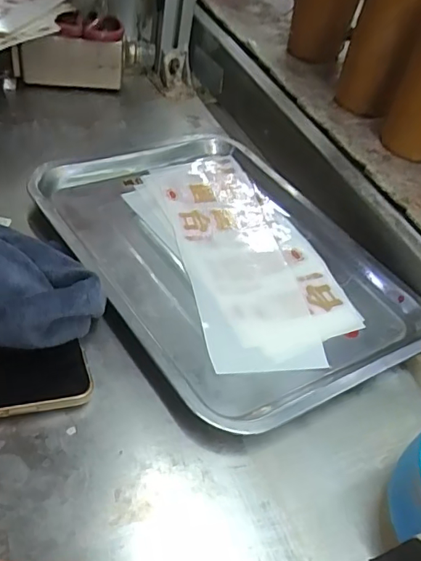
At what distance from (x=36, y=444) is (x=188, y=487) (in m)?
0.108

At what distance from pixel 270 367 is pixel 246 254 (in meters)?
0.139

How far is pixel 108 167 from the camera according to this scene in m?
0.557

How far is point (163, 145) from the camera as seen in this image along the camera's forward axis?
24.37 inches

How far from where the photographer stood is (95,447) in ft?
1.023

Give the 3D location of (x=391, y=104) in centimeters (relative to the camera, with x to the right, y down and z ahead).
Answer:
(20.9, -19.4, 68.6)

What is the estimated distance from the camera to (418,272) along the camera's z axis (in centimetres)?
49.6

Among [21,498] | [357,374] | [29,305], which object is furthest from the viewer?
[357,374]

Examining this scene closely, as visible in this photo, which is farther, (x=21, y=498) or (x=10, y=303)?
(x=10, y=303)

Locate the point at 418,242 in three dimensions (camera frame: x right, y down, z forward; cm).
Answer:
(19.2, -2.6, 51.2)

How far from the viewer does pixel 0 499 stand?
0.269m

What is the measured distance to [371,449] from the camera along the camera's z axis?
1.208 feet

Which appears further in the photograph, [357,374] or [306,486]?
[357,374]

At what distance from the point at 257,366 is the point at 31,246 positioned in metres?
0.209

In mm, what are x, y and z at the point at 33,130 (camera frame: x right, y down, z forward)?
(-211, -166, 610)

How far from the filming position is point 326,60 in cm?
83.4

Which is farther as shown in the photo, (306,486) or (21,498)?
(306,486)

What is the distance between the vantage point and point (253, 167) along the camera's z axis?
61.9 centimetres

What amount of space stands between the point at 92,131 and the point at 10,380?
0.359m

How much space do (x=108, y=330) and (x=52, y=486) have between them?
5.59 inches

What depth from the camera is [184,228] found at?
0.523 metres

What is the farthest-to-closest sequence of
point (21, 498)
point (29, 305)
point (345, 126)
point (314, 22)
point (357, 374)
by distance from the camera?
point (314, 22) > point (345, 126) > point (357, 374) > point (29, 305) > point (21, 498)

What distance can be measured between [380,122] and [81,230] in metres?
0.451
